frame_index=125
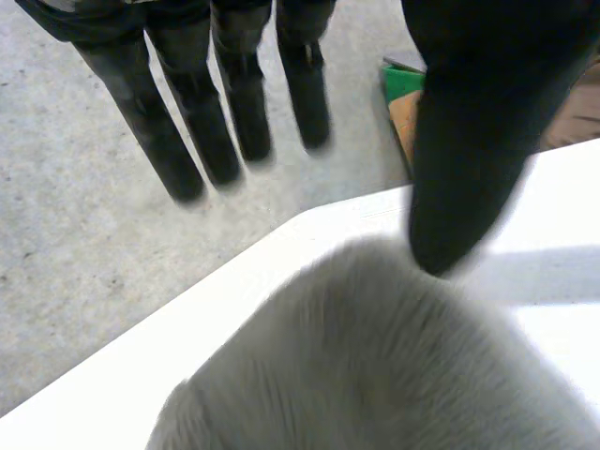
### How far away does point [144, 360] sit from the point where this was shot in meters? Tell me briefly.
That's 0.419 metres.

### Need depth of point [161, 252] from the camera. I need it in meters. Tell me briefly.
Roughly 0.629 metres.

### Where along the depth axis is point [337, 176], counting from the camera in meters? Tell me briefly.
Depth: 1.006 metres.

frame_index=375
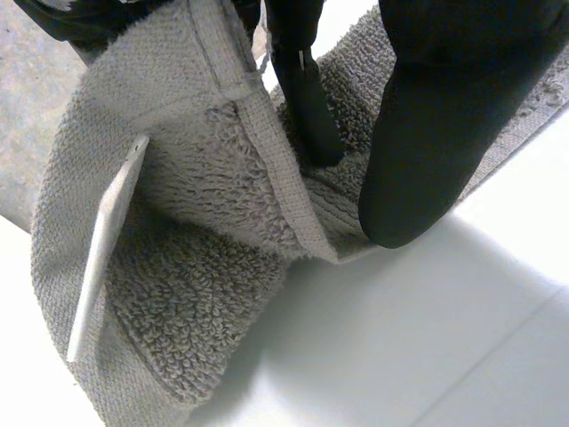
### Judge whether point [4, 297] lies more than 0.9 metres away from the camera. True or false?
False.

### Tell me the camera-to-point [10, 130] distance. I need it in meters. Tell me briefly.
0.478 metres or so.

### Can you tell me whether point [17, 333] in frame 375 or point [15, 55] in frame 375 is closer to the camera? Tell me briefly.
Point [17, 333] in frame 375.

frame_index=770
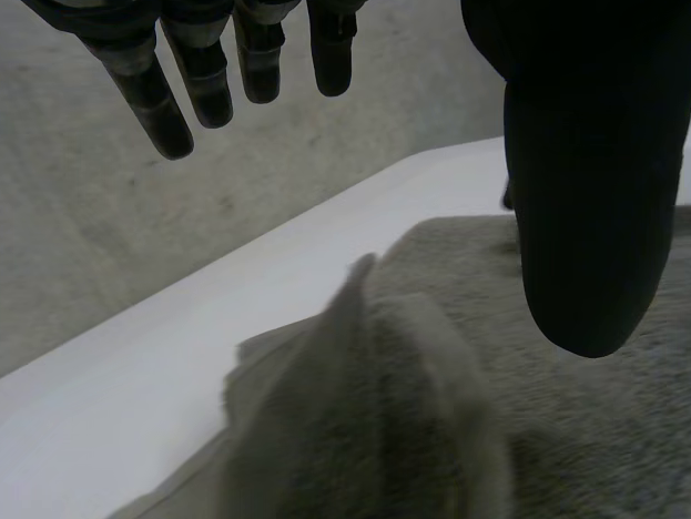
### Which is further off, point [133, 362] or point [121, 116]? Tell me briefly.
Point [121, 116] is more distant.

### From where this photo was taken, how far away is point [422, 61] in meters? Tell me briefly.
It's 0.951 metres away.

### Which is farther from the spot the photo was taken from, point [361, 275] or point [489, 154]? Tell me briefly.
Farther: point [489, 154]

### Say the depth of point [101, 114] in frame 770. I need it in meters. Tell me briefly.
Its depth is about 0.575 metres.

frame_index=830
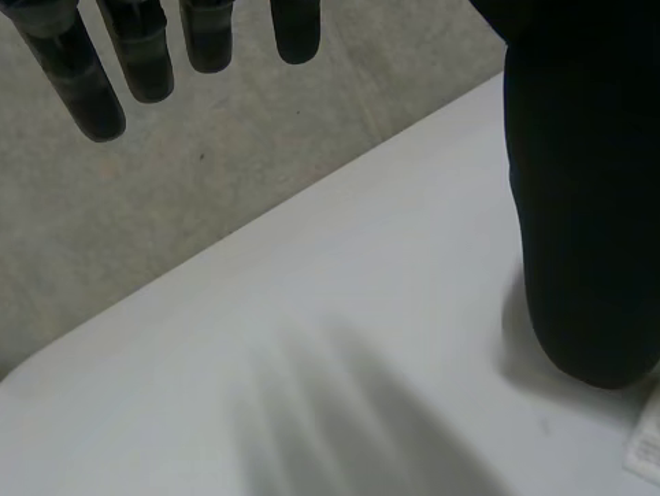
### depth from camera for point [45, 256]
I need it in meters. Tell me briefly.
0.631 metres or so.

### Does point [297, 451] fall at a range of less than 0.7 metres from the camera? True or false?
True.

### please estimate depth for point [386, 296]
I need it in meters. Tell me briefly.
Looks like 0.369 metres.

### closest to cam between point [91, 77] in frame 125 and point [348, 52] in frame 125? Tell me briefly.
point [91, 77] in frame 125

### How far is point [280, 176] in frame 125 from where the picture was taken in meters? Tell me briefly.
About 0.852 metres from the camera.

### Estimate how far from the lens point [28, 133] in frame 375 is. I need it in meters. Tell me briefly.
About 0.487 metres.

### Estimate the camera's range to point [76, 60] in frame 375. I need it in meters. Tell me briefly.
That's 0.475 metres.

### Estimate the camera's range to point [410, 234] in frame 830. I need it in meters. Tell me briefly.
About 0.432 metres from the camera.

